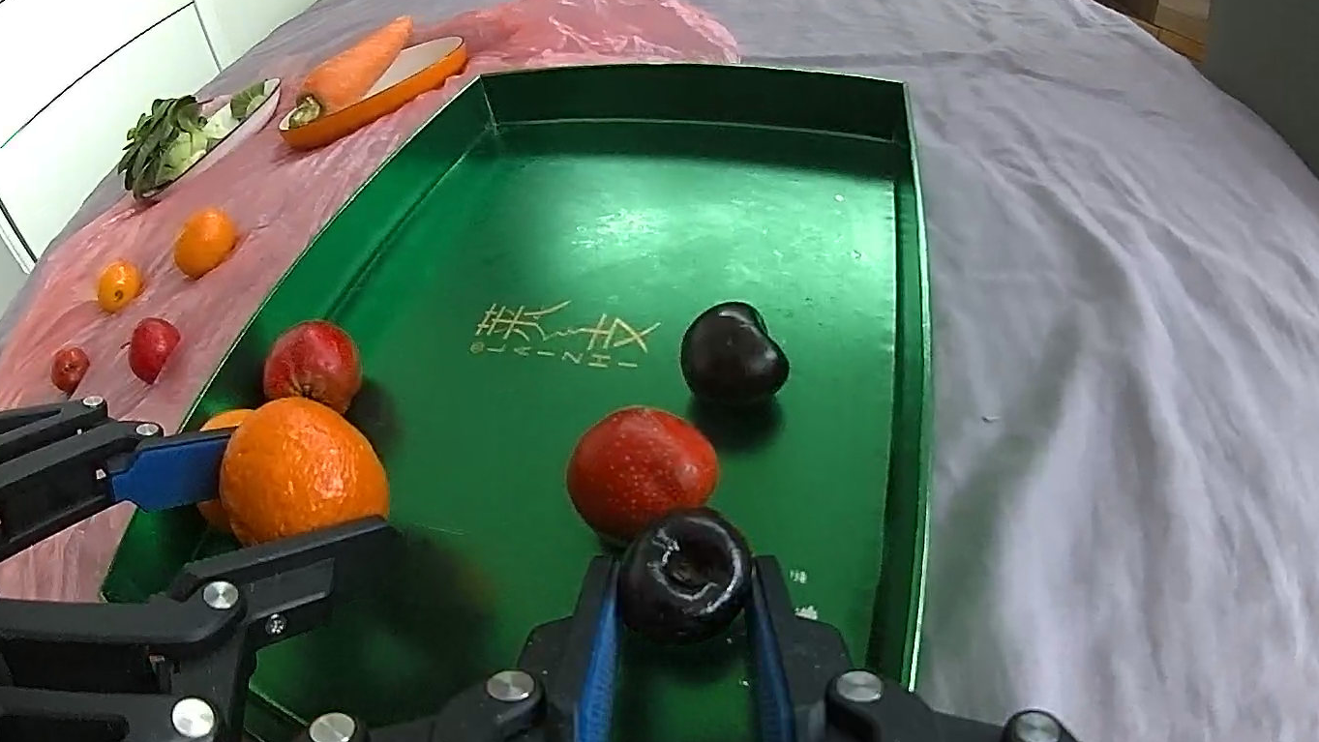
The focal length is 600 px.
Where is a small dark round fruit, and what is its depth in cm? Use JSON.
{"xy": [686, 571], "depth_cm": 10.7}
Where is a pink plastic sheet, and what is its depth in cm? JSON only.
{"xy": [283, 195], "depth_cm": 28.8}
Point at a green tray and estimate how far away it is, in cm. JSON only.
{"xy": [519, 274], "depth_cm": 21.0}
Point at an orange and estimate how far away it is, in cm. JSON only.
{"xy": [299, 470], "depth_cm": 11.2}
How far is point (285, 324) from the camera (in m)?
0.185
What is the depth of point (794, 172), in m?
0.235
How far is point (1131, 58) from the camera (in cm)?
33.7
